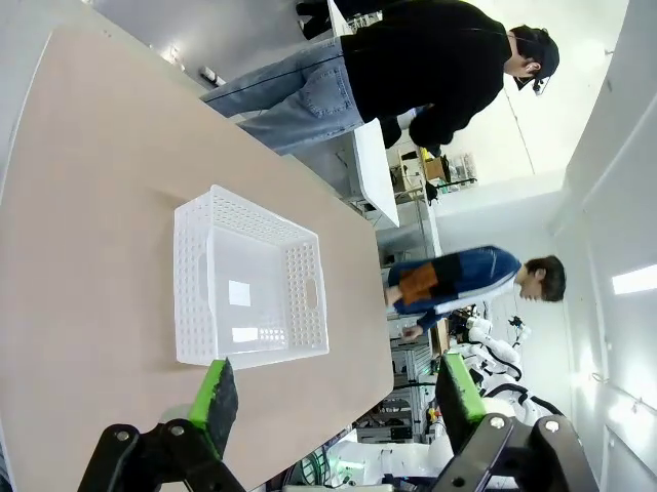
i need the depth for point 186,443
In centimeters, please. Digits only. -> 9.1
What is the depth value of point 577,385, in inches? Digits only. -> 147.0
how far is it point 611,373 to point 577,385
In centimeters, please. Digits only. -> 100.5
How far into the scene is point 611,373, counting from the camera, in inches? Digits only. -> 112.9
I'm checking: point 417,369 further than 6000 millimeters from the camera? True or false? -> False
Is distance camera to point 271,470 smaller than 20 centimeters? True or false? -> False
